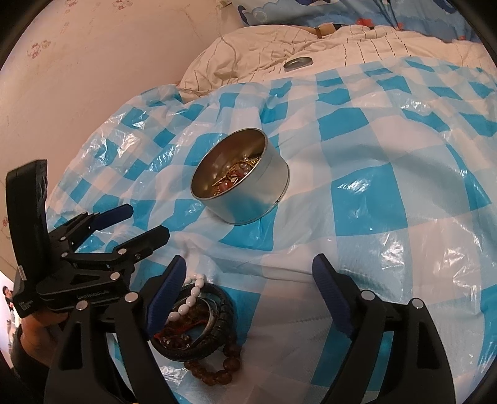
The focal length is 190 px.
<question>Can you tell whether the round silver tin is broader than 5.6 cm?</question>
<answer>Yes</answer>
